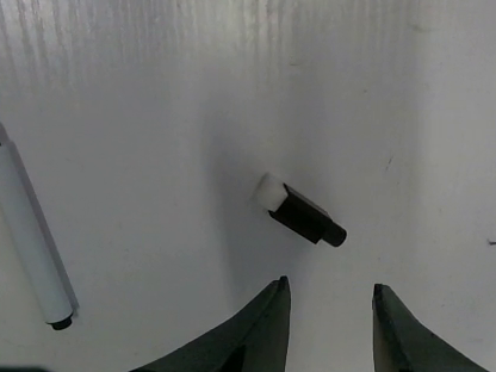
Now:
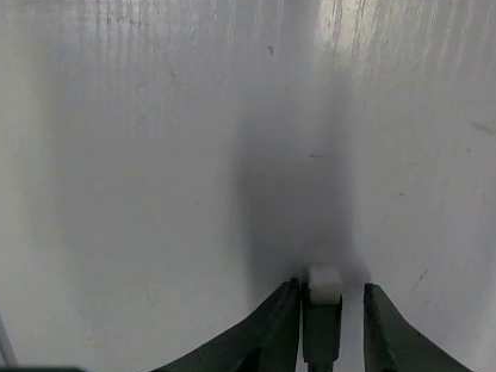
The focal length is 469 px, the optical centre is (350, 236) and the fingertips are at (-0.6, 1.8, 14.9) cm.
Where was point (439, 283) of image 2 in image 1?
[404, 165]
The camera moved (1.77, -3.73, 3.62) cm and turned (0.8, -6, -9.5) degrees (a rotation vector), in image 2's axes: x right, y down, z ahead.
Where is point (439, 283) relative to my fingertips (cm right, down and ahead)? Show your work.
Same point in image 1: (404, 165)
Lens distortion: small
Without the rotation = (404, 165) rotated by (-0.8, 6, 9.5) degrees = (465, 185)
Disparity in y = 185 - 283 = -98 px
Pixels from centre = 185 - 236 = -51 px
Depth = (focal length * move down - pixels from centre * move ahead) / disparity = (469 * (-3.73) - (-51) * 3.62) / (-98) = (-1749.37 - (-184.62)) / (-98) = -1564.75 / (-98) = 16.0 cm
Right of the camera = (x - centre x) * depth / focal length = (439 - 350) * 16.0 / 469 = 3.0 cm
Down from the camera = (y - centre y) * depth / focal length = (283 - 236) * 16.0 / 469 = 1.6 cm
From the fingertips = (right, down, depth) - fingertips = (3.0, 1.6, 16.0) - (-0.6, 1.8, 14.9) = (3.6, -0.2, 1.1) cm
Between the fingers? maybe
